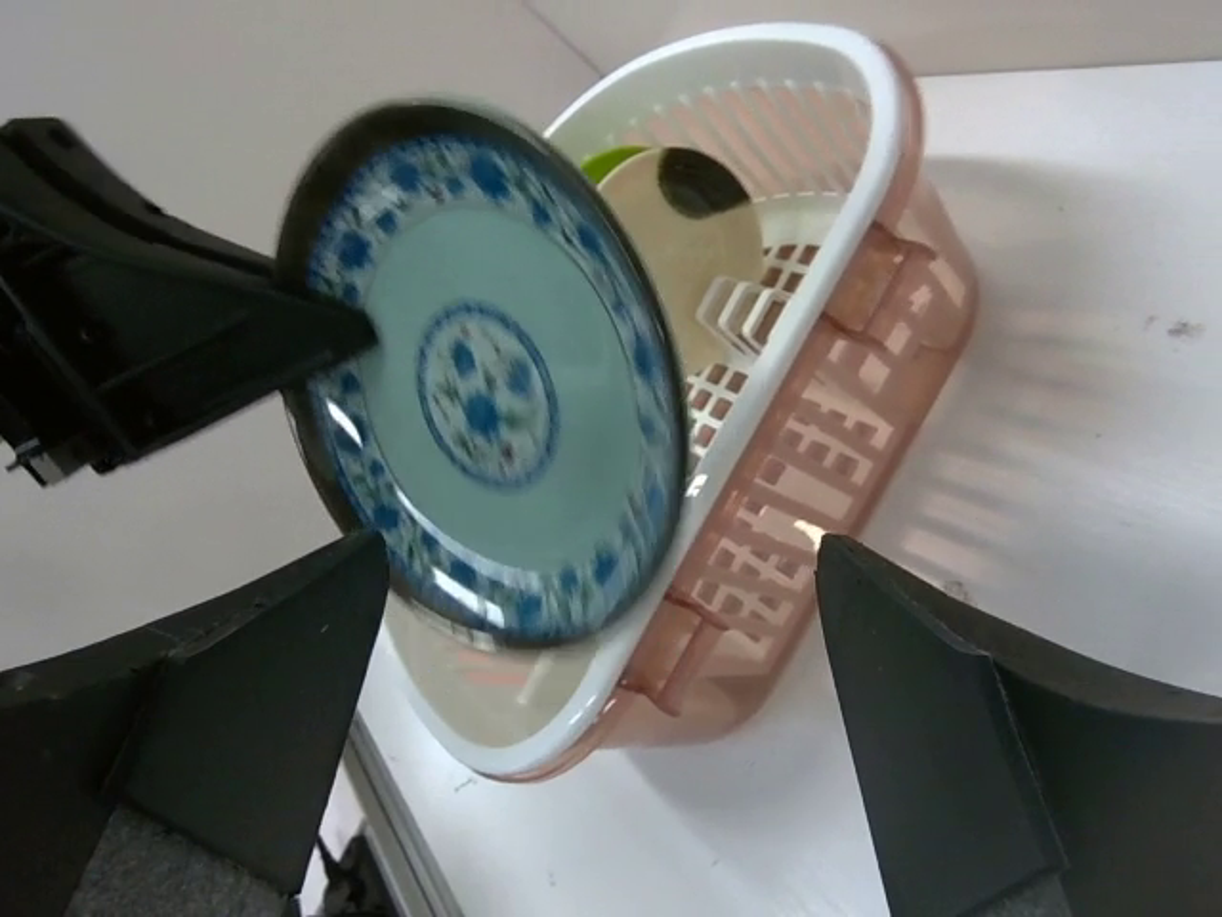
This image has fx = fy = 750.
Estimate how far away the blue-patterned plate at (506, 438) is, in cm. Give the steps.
Actual size ≈ 14.2 cm
Edges: (399, 105), (560, 641)
Size in pixels = √((560 - 399)² + (641 - 105)²) = 560 px
Distance = focal length · actual size / size in pixels = 750 · 14.2 / 560 = 19.0 cm
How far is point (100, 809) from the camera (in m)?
0.069
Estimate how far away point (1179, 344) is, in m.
0.353
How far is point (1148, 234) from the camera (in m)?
0.379
